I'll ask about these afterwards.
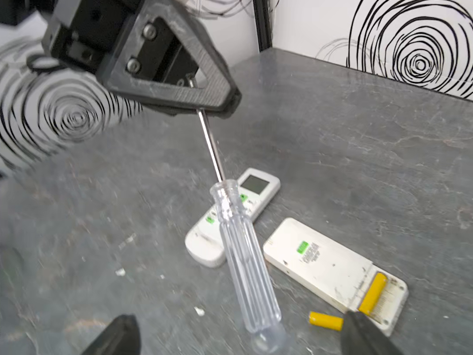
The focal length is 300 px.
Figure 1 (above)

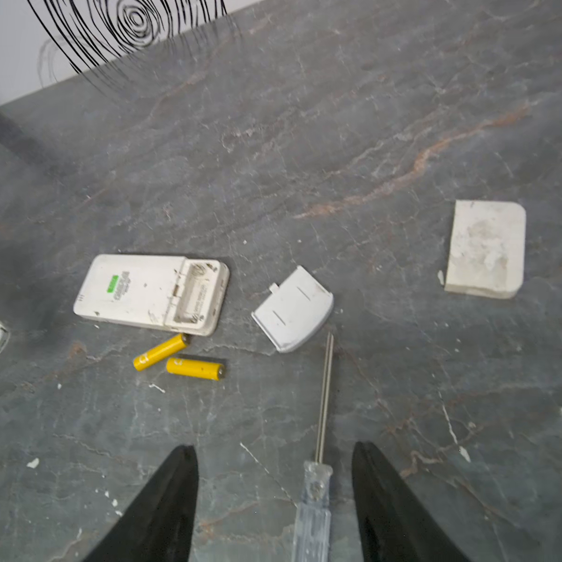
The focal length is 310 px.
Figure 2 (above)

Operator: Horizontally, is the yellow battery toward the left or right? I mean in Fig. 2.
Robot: Left
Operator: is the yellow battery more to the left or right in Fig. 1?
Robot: Right
